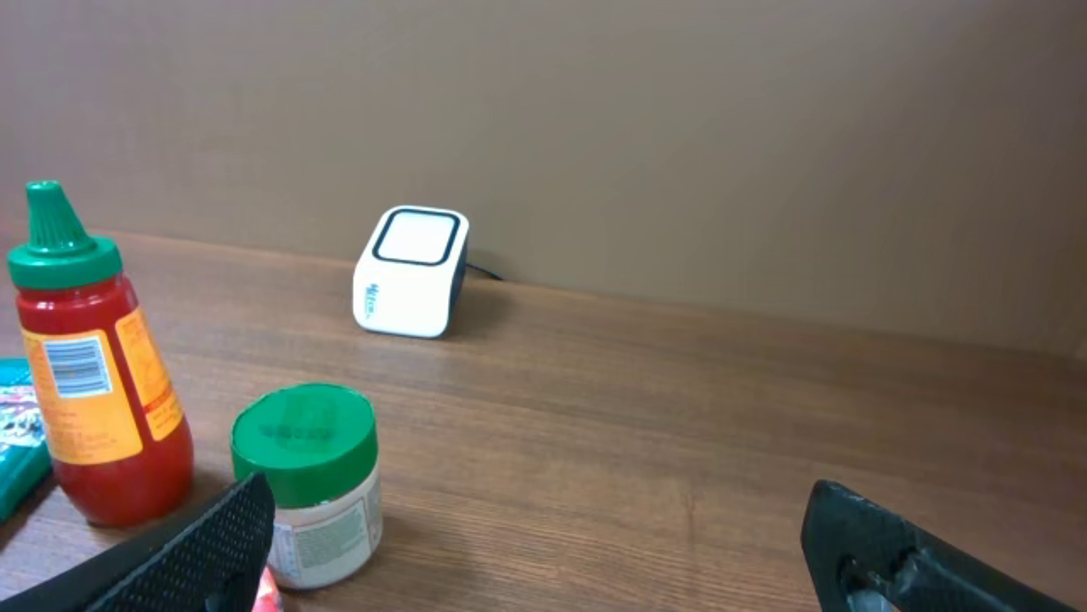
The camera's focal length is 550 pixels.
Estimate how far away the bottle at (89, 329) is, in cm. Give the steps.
True span: about 18.0 cm
Endpoints: (50, 181), (140, 521)
Span in pixels = sqrt((140 - 50)^2 + (521 - 181)^2) = 352 px
Depth = focal length * true span / span in pixels = 550 * 18.0 / 352 = 28.1 cm
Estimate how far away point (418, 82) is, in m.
0.560
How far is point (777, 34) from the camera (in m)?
0.505
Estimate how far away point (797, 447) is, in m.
0.412
